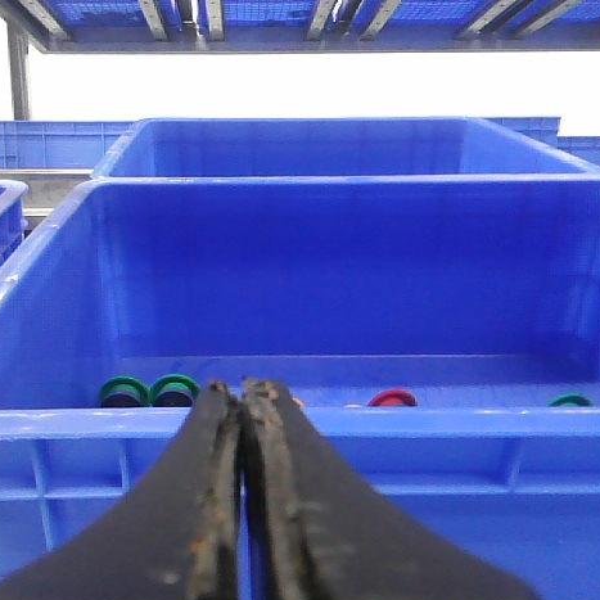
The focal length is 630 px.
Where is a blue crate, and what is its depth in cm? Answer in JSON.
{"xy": [370, 147], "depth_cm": 81.1}
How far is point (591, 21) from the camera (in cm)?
205.0
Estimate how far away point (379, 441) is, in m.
0.212
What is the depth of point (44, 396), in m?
0.350
